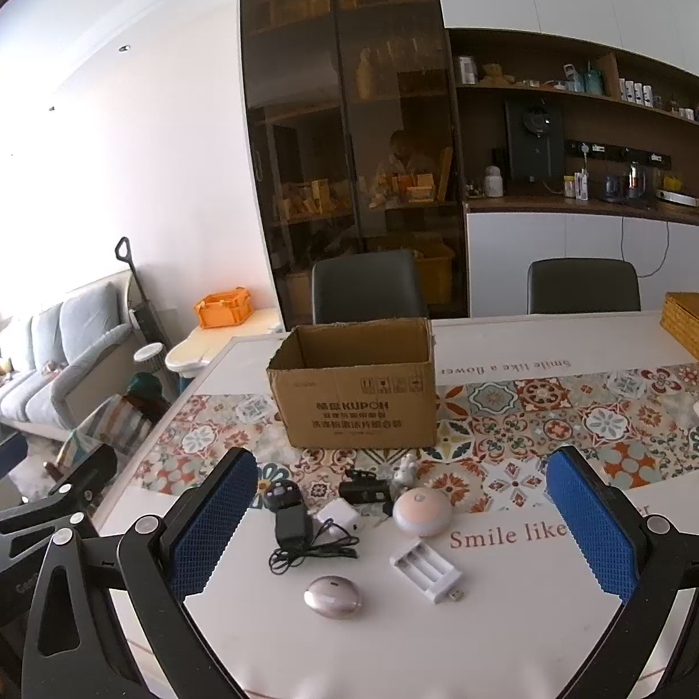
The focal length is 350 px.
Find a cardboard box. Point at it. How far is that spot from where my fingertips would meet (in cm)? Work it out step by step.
Where the fingertips would meet: at (404, 447), depth ≈ 12.9 cm
Cardboard box: at (350, 386), depth ≈ 46.6 cm
Forward = object depth − fingertip depth = 46.6 − 12.9 = 33.7 cm
Right of the fingertips ≈ -7.0 cm
Down from the fingertips ≈ 1.1 cm
Total distance = √(forward² + right² + down²) = √(33.7² + (-7.0)² + 1.1²) = 34.4 cm
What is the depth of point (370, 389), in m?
0.47
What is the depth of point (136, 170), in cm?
151.8
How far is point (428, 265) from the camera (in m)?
1.49
